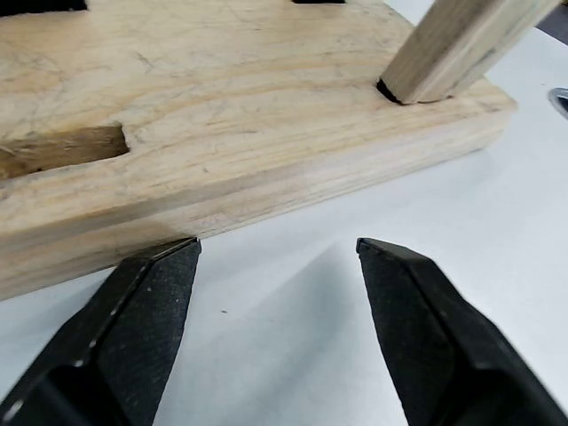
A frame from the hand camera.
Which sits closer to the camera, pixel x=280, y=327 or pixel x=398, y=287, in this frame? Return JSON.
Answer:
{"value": "pixel x=398, y=287"}
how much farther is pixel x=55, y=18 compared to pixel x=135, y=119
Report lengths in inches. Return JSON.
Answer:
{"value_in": 0.9}
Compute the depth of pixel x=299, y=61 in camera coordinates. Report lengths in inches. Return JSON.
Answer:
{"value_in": 4.7}
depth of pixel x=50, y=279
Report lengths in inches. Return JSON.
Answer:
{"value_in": 3.3}
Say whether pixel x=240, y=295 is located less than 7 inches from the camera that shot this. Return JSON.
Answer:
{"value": true}
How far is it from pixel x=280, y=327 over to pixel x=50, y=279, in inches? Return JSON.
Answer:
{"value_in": 2.9}
